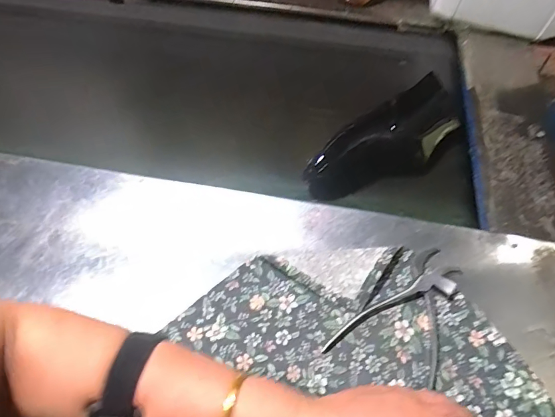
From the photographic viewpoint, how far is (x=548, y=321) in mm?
478

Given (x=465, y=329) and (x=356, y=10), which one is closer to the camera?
(x=465, y=329)

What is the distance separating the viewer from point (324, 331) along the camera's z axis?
46.4 centimetres

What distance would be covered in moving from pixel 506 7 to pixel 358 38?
10.75 inches

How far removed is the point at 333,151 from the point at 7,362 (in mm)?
428

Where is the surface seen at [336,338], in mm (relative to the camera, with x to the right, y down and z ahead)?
(65, 144, 458)

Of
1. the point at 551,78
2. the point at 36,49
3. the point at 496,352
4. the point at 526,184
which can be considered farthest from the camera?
the point at 36,49

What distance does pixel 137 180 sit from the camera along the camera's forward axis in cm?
56.9

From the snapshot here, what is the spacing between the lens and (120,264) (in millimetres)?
508

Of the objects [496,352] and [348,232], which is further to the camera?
[348,232]

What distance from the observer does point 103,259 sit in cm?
50.7

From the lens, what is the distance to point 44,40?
2.957ft

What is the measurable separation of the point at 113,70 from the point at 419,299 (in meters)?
0.866

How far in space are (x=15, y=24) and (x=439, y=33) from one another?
0.862m

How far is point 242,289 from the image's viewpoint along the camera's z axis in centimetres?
49.0

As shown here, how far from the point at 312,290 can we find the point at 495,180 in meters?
0.327

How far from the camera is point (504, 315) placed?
48.4 cm

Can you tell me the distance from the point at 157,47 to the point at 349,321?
0.719 metres

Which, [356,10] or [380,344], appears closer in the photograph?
[380,344]

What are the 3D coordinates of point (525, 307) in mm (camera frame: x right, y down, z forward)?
(291, 116, 488)

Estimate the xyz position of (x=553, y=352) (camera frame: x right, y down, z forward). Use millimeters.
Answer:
(305, 159, 460)

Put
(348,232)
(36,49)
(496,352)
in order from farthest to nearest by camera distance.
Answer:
1. (36,49)
2. (348,232)
3. (496,352)

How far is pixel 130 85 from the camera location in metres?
1.020
